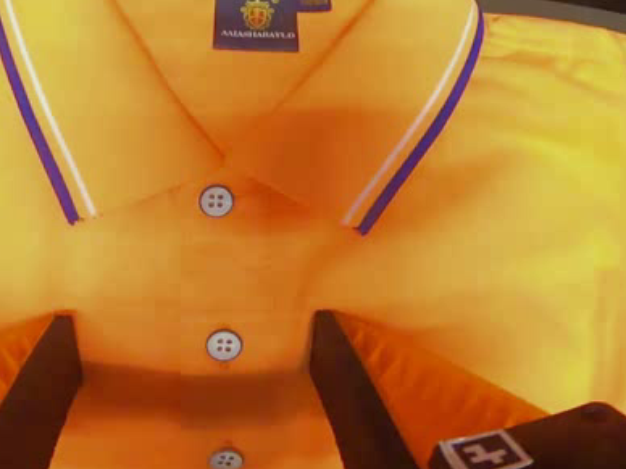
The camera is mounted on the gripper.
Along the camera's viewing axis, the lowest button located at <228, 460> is 16.3cm out.
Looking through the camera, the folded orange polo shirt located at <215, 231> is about 17.6cm away.
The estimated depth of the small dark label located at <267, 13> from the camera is 19.7cm.
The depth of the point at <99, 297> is 16.6cm.
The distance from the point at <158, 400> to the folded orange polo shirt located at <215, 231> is 6.9cm.
